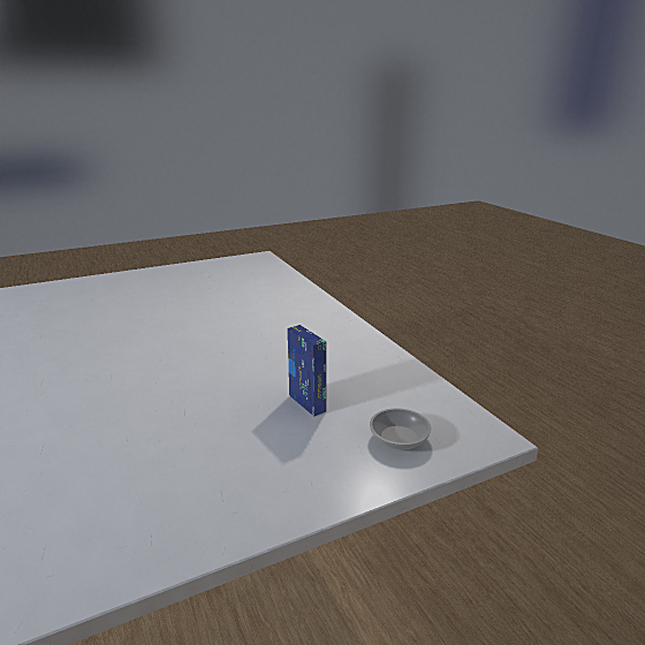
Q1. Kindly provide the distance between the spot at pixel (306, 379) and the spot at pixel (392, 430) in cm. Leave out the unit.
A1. 17.4

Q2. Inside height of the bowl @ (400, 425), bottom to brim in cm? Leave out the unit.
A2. 2.3

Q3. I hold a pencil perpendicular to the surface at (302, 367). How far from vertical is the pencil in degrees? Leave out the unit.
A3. 90

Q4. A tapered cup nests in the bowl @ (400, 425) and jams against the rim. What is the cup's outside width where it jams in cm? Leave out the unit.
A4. 9.4

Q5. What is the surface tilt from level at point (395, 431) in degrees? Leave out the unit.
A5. 2

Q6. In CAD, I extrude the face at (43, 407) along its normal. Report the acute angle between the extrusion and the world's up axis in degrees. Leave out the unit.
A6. 0

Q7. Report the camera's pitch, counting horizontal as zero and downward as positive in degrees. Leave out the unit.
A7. 25

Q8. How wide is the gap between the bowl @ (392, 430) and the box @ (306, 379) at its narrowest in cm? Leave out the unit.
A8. 9.6

